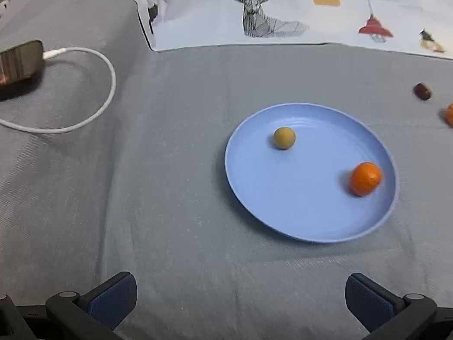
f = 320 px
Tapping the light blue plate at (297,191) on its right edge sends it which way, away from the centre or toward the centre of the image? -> toward the centre
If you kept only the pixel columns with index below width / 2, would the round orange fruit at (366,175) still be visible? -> no
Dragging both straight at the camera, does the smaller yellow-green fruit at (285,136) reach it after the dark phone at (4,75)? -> yes
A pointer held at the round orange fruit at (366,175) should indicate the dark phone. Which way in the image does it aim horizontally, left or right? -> left
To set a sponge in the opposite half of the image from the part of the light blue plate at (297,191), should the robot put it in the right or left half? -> left
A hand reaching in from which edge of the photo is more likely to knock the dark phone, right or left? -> left
